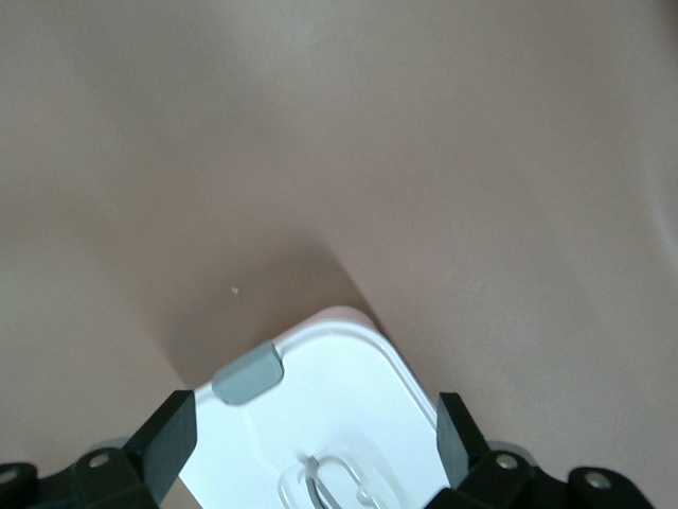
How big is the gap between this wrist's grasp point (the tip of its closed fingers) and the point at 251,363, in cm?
19.5

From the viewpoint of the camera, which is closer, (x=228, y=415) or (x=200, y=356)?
(x=228, y=415)

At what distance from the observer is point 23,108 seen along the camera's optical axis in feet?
1.546

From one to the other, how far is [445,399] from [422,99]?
15.40 inches

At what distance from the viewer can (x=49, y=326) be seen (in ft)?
1.697

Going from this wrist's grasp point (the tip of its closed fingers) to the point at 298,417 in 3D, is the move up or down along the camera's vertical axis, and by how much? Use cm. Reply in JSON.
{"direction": "down", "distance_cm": 7.6}

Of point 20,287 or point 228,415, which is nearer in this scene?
point 228,415

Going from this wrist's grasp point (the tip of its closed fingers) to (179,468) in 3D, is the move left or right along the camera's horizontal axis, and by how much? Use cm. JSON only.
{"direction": "left", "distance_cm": 4.3}

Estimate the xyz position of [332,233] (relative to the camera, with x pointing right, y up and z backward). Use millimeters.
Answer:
(-12, 30, -485)

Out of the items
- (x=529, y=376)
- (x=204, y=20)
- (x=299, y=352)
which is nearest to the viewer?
(x=299, y=352)

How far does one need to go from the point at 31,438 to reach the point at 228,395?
39.1cm

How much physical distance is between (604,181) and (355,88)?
0.302m

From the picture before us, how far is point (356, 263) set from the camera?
0.490 meters

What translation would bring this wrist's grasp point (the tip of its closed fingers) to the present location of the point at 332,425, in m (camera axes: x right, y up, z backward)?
(0.001, -0.083, -0.194)

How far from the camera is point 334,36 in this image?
1.467ft

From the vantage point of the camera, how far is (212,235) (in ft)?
1.609

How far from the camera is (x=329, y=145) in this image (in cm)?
46.8

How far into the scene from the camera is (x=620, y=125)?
453 mm

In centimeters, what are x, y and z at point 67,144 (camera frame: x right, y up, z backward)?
(-32.3, 13.4, -47.7)

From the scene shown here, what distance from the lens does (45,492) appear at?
100mm

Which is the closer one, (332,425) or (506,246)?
(332,425)

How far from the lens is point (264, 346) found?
1.167 ft

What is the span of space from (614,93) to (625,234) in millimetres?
159

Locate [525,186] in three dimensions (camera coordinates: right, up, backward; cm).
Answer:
(21.0, 8.4, -46.8)

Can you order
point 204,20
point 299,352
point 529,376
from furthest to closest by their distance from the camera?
point 529,376
point 204,20
point 299,352

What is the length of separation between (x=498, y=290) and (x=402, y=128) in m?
0.221

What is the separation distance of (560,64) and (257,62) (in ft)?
1.092
